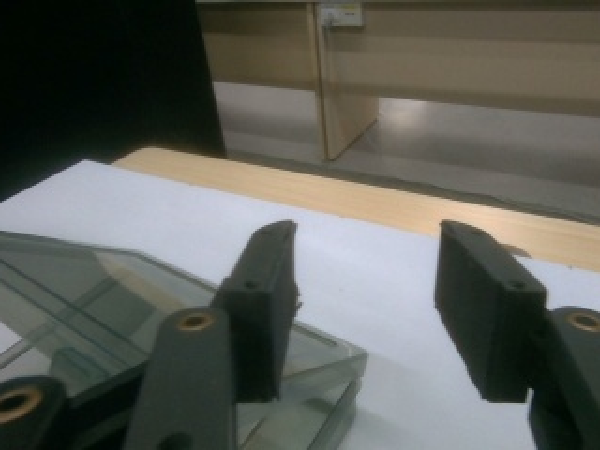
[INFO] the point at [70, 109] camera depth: 1.04m
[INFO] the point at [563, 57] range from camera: 1.24m
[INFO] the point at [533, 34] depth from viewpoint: 1.25m
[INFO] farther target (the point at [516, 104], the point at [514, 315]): the point at [516, 104]
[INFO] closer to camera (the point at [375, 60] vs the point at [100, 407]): the point at [100, 407]
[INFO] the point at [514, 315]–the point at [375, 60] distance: 1.65m
